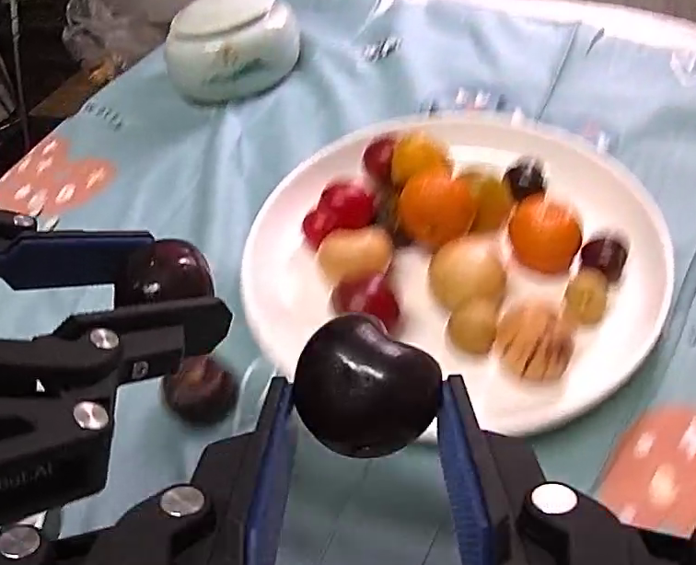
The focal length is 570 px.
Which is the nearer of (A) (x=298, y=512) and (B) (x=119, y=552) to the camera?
(B) (x=119, y=552)

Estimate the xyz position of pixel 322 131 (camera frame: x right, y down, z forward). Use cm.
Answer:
(-2.2, -12.7, 46.5)

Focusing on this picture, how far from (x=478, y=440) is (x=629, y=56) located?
525mm

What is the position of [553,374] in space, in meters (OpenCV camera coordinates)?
(0.101, 0.047, 0.264)

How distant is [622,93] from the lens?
44.7 centimetres

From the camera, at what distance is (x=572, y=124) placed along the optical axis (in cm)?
42.8

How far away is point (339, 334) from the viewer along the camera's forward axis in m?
0.12

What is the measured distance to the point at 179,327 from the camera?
0.15 m

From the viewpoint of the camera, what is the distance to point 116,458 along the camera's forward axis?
0.962 ft

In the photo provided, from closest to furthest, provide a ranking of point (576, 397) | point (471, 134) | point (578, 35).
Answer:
point (576, 397)
point (471, 134)
point (578, 35)

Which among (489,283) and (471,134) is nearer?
(489,283)

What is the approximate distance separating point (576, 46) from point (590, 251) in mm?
301

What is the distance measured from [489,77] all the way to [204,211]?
0.28 metres

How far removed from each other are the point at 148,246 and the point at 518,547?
0.448 ft

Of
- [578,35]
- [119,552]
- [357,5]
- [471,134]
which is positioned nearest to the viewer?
[119,552]

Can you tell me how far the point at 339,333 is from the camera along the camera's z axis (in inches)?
4.73

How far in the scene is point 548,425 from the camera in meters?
0.24

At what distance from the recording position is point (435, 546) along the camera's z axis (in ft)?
0.79

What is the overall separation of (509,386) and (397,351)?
0.19 metres

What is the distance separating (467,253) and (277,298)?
0.11 m

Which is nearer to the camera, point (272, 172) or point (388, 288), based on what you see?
point (388, 288)

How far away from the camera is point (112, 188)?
45.5 centimetres

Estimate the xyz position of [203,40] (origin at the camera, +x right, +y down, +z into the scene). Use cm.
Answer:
(-13.6, -22.3, 48.0)
